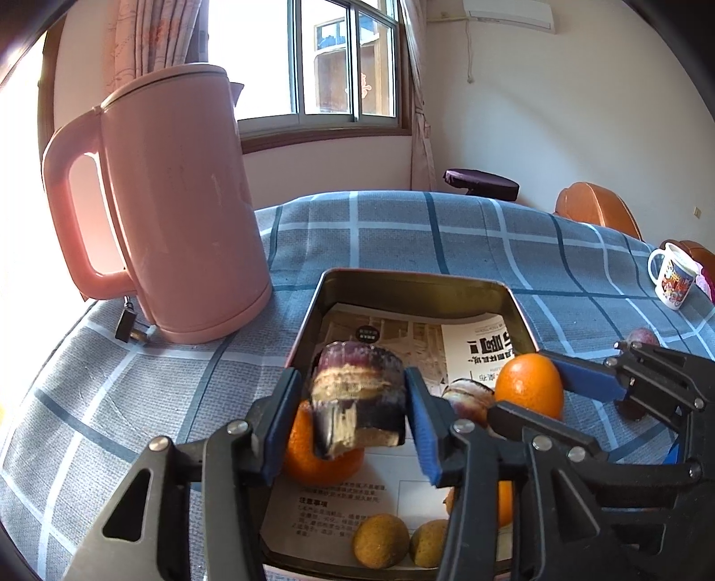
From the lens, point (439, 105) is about 189.8 cm away.
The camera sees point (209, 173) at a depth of 17.2 cm.
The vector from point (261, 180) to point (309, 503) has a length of 117.5 cm.
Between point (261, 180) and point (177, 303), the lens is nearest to point (177, 303).
